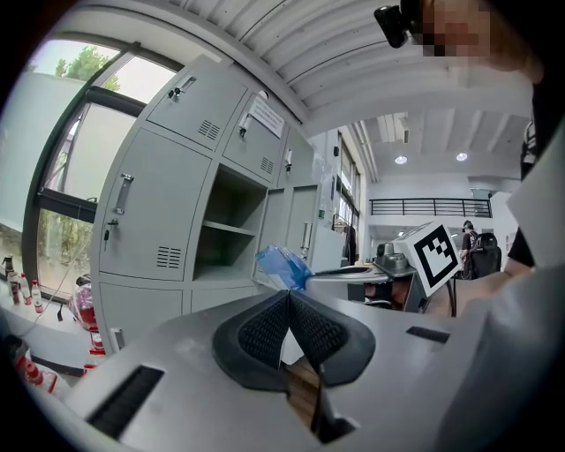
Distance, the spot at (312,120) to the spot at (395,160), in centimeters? Around 587.8 cm, point to point.
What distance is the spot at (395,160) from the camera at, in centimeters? 467.5 cm or so.
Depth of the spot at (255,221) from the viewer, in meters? 0.654 m from the camera.
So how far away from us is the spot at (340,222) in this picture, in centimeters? Close to 249.0 cm.
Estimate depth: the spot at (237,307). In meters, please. The spot at (237,307) sits about 0.071 m away.
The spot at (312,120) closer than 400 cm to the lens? Yes.
